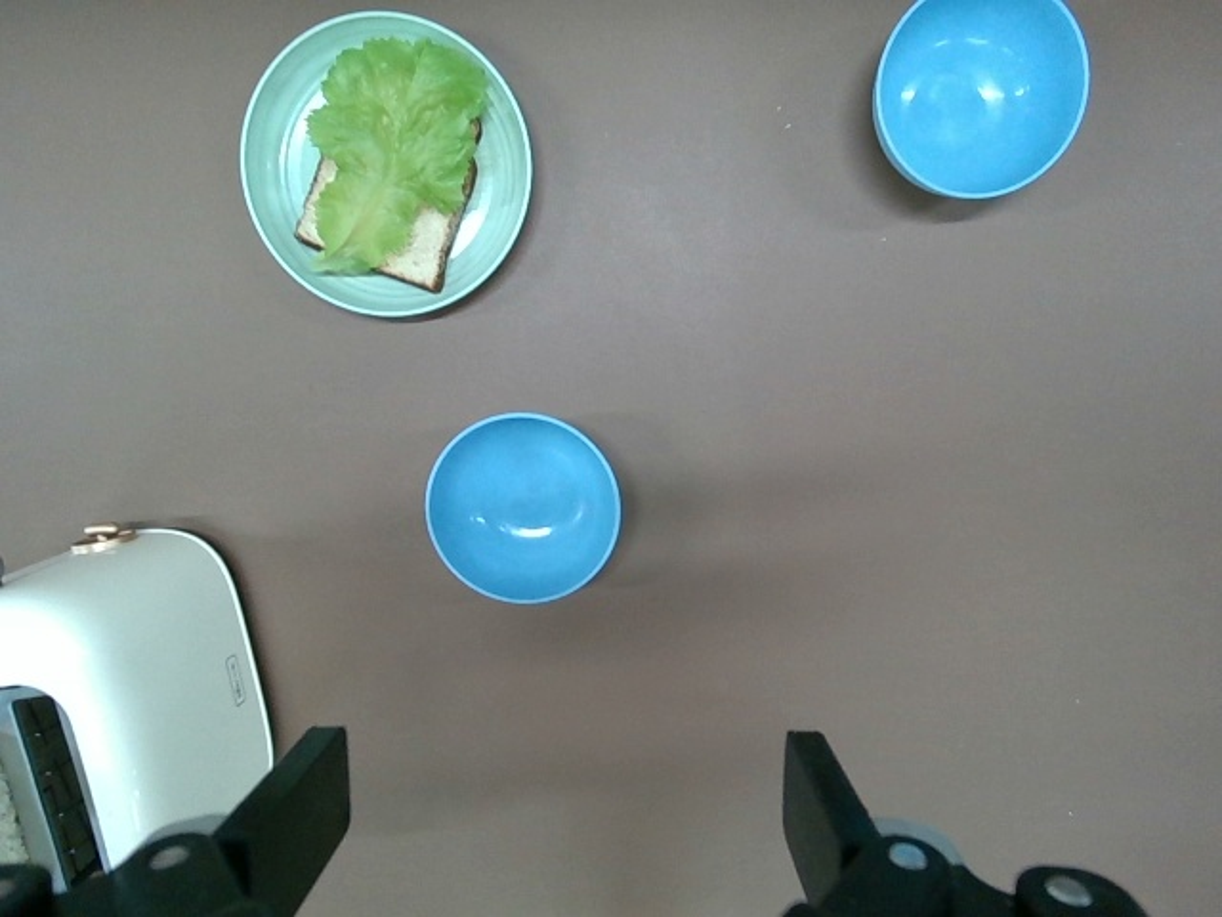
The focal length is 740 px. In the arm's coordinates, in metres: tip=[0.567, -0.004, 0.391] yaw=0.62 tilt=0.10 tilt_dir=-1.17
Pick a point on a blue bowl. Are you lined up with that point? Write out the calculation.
Blue bowl: pixel (524, 495)
Going straight down, the gripper lands at: (614, 449)
Error right in the picture: about -0.067 m
Error up in the picture: about -0.031 m
Picture right, in the arm's axes = (cos(yaw), sin(yaw)) = (cos(0.62), sin(0.62)) = (0.814, 0.581)
Picture up, in the arm's axes = (-sin(yaw), cos(yaw)) = (-0.581, 0.814)
Move = error right * picture right + error up * picture up = -0.067 * (0.814, 0.581) + (-0.031) * (-0.581, 0.814) = (-0.037, -0.064) m
Goal = tip + move = (0.567, -0.004) + (-0.037, -0.064) = (0.530, -0.068) m
Length of the move = sqrt((-0.037)^2 + (-0.064)^2) = 0.074 m
Lined up (within 0.02 m)? 0.074 >= 0.02, so no
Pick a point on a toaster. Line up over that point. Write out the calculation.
Toaster: pixel (134, 711)
Going straight down, the gripper lands at: (614, 449)
Error right in the picture: about -0.286 m
Error up in the picture: about -0.127 m
Picture right, in the arm's axes = (cos(yaw), sin(yaw)) = (cos(0.62), sin(0.62)) = (0.814, 0.581)
Picture up, in the arm's axes = (-sin(yaw), cos(yaw)) = (-0.581, 0.814)
Move = error right * picture right + error up * picture up = -0.286 * (0.814, 0.581) + (-0.127) * (-0.581, 0.814) = (-0.159, -0.270) m
Goal = tip + move = (0.567, -0.004) + (-0.159, -0.270) = (0.408, -0.274) m
Length of the move = sqrt((-0.159)^2 + (-0.270)^2) = 0.313 m
Lined up before the move (within 0.02 m)? 0.313 >= 0.02, so no
